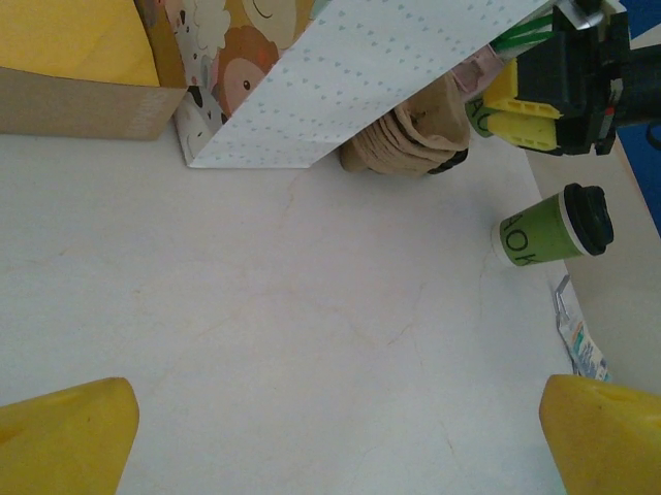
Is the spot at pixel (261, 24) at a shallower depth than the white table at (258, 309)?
yes
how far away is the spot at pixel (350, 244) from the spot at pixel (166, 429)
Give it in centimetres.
Estimated: 20.3 centimetres.
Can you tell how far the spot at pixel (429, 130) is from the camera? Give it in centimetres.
Around 38.2 centimetres.
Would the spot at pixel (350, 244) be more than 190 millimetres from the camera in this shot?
yes
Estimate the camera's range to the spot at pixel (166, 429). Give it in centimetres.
Roughly 22.1 centimetres from the viewpoint.
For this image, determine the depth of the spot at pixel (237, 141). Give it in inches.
The spot at pixel (237, 141) sits about 10.4 inches away.
